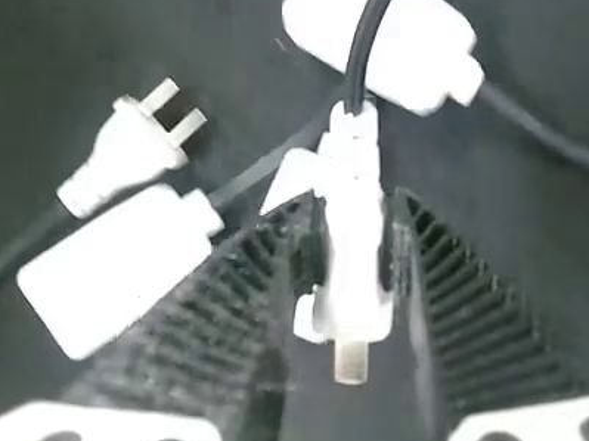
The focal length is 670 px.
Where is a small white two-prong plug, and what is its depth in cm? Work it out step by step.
Location: (136, 151)
Opposite edges: (111, 118), (145, 181)
Size in pixels = √((145 - 111)² + (181 - 118)²) = 72 px
True size ≈ 2.2 cm
Depth = focal length × true size / size in pixels = 670 × 2.2 / 72 = 20.5 cm
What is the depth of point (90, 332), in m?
0.195
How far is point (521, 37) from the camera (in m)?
0.215
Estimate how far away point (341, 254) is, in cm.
12.5
